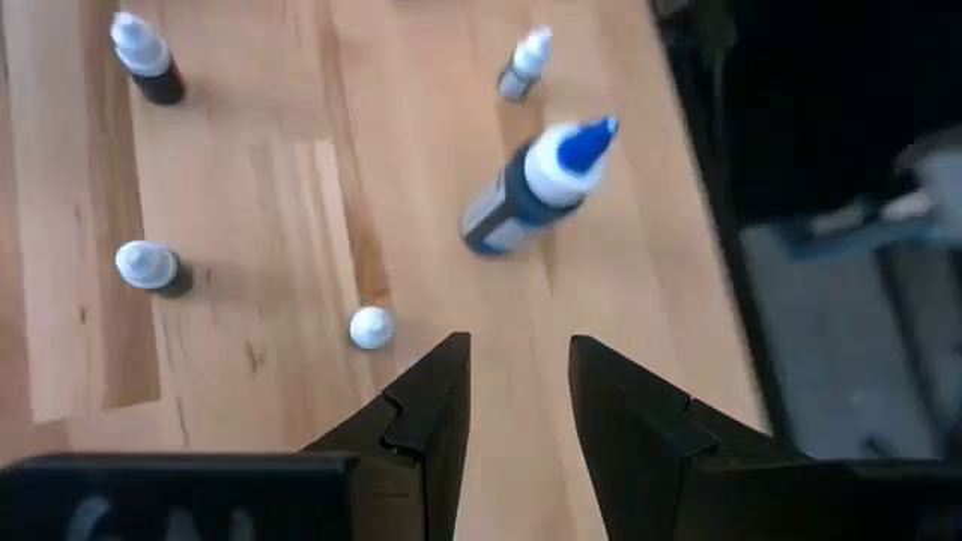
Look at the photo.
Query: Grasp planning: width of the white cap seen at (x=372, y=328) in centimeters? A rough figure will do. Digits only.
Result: 2
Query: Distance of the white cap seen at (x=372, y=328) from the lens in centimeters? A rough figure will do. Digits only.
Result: 20
